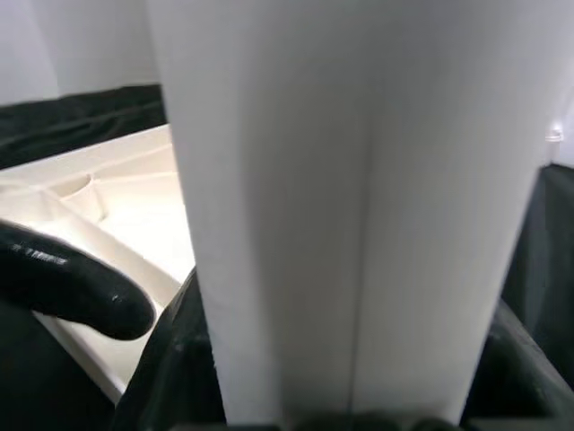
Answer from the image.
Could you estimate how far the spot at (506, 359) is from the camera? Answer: 6.0 centimetres
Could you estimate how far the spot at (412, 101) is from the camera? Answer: 4.4 centimetres
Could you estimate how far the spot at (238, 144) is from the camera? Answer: 4.9 centimetres
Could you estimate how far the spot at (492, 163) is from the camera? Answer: 4.8 centimetres
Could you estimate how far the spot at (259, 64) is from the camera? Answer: 4.4 centimetres
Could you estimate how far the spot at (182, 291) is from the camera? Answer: 7.2 centimetres
